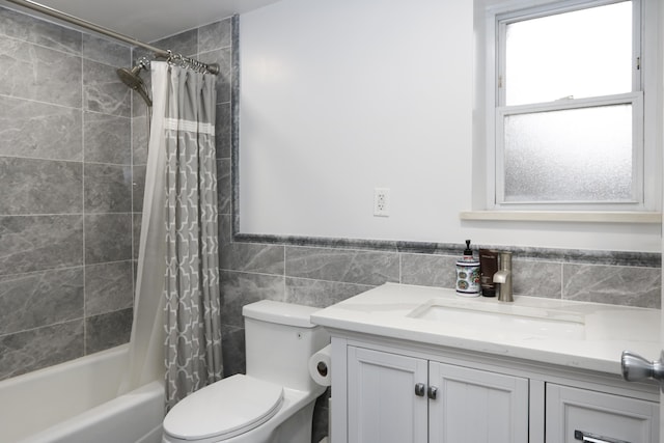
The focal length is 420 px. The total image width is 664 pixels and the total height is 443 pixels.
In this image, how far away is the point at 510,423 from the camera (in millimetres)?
1047

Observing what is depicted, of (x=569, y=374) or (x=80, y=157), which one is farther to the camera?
(x=80, y=157)

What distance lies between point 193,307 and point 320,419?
2.59 feet

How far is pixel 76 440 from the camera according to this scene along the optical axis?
153cm

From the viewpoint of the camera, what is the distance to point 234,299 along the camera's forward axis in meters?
2.22

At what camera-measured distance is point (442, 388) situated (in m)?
1.13

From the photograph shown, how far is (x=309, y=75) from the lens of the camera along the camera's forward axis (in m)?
1.98

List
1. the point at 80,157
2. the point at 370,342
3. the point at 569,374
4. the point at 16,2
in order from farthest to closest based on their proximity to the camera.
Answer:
the point at 80,157
the point at 16,2
the point at 370,342
the point at 569,374

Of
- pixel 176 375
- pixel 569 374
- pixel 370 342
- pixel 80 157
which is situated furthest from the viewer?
pixel 80 157

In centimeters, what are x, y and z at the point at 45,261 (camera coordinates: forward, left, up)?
(214, 146, -21)

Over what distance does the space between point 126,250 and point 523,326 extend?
2.20 metres

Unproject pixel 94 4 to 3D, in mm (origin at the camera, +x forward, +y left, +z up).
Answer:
(2055, 1162, 1063)

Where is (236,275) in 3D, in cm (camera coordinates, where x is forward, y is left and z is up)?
(222, 51, -29)

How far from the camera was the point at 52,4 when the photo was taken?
2037mm

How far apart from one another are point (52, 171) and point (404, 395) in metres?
2.04

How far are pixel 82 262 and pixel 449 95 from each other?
6.79 ft

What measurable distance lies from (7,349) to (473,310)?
214 centimetres

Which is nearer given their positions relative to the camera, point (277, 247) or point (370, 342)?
point (370, 342)

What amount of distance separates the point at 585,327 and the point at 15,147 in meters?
2.47

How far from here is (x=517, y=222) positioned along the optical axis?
5.04 ft

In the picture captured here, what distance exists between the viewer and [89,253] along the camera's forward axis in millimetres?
2332

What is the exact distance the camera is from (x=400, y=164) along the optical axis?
5.73 feet

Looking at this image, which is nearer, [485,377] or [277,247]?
[485,377]
